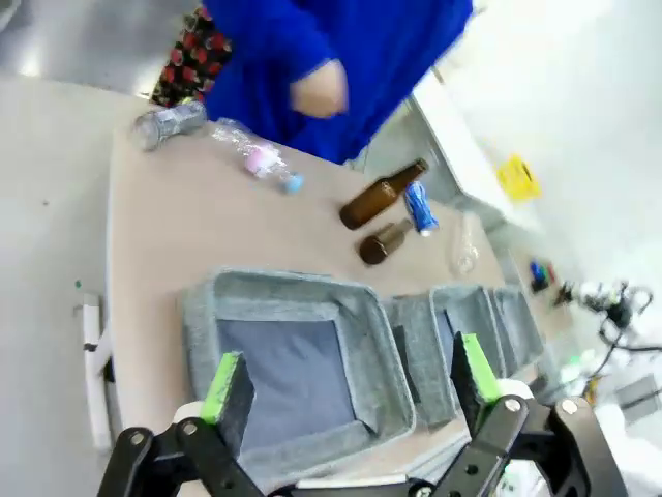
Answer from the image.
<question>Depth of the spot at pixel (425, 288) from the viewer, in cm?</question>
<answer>81.2</answer>
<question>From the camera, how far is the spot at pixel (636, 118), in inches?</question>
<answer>84.8</answer>
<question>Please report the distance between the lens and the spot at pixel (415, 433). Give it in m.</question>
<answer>0.580</answer>
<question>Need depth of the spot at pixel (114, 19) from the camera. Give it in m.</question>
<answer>1.691</answer>
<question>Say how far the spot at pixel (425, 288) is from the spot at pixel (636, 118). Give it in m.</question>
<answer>2.877</answer>
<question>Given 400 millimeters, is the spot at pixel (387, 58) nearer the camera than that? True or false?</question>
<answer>False.</answer>
